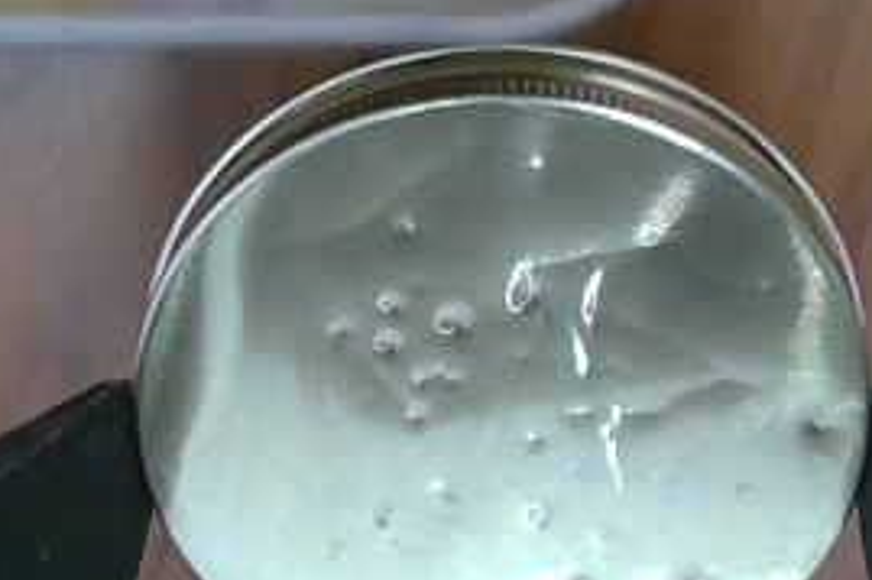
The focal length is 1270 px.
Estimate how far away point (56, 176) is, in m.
0.160
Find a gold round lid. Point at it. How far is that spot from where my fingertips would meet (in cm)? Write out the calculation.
Where the fingertips would meet: at (505, 417), depth ~ 14.8 cm
Gold round lid: at (507, 383), depth ~ 12.7 cm
Ahead = object depth - fingertip depth = 12.7 - 14.8 = -2.1 cm
Right of the fingertips ~ 0.1 cm
Down from the fingertips ~ -0.7 cm
Distance = sqrt(ahead**2 + right**2 + down**2) = sqrt((-2.1)**2 + 0.1**2 + (-0.7)**2) = 2.2 cm
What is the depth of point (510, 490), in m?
0.131
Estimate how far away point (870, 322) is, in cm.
17.4
